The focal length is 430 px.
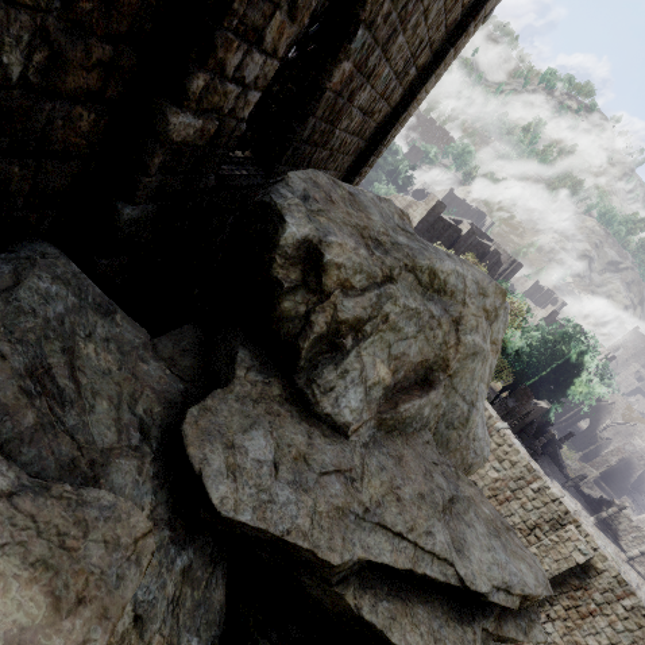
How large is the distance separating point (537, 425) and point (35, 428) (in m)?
50.9

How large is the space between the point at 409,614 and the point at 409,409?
2.33 meters

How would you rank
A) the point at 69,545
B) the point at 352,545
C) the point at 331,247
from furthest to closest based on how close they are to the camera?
the point at 331,247, the point at 352,545, the point at 69,545

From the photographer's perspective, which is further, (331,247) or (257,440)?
(331,247)

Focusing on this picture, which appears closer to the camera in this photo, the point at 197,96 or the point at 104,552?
the point at 104,552

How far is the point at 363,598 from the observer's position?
399cm

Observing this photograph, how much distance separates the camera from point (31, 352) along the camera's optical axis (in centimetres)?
276

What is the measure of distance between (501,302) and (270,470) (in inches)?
239

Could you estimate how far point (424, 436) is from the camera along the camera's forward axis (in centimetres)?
638

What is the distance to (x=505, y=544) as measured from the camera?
237 inches

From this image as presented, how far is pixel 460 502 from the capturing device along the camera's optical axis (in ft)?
19.5

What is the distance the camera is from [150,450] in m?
3.19

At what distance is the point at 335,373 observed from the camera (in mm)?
4757

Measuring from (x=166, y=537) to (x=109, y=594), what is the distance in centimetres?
134

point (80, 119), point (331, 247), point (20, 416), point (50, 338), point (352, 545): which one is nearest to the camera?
point (20, 416)

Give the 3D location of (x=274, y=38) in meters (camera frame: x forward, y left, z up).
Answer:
(4.03, 0.45, 2.58)

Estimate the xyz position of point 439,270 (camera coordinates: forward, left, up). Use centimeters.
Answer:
(622, -161, 71)

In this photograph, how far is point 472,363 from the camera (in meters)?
7.48

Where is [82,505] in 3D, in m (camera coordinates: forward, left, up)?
(1.92, 1.13, -0.86)

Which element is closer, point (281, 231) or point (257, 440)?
point (257, 440)

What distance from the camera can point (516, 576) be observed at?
5484 mm

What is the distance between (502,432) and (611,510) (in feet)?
90.3

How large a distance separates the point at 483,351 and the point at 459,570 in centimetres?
382
